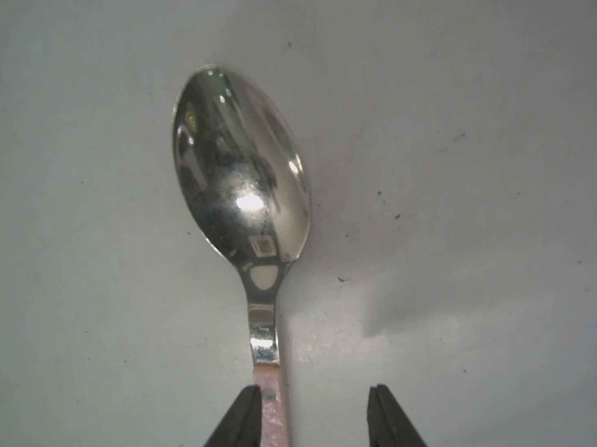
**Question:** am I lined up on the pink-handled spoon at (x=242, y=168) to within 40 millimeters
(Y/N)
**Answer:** N

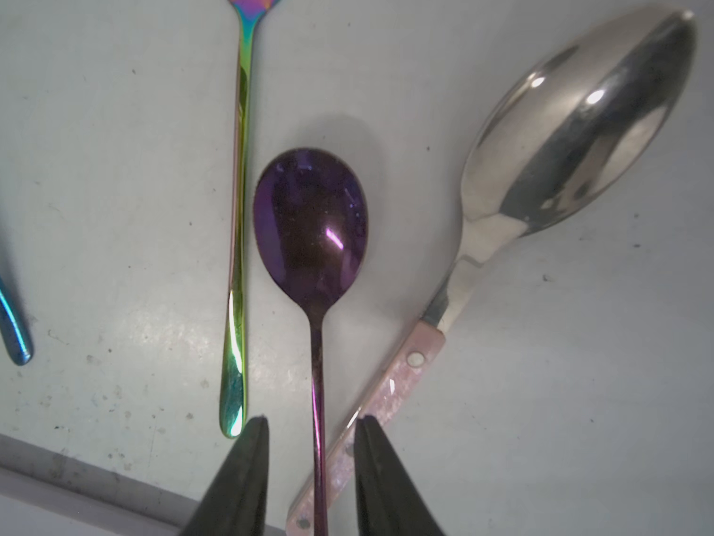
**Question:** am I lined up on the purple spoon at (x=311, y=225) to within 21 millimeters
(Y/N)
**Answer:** N

